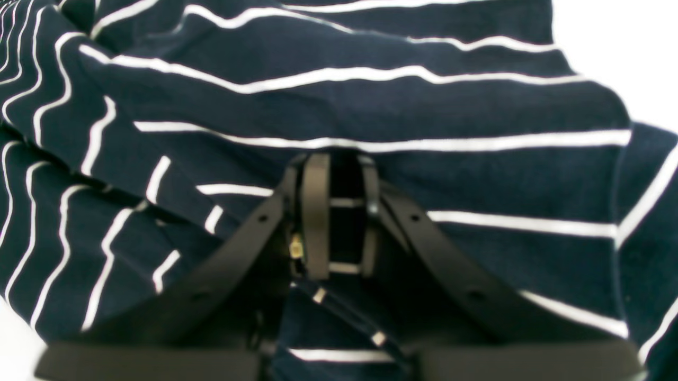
the spot at pixel 333,62 observed depth:
12 centimeters
the spot at pixel 284,154 depth estimate:
12 centimeters
depth of the spot at pixel 350,141:
11 centimeters
the spot at pixel 308,38 observed depth:
12 centimeters
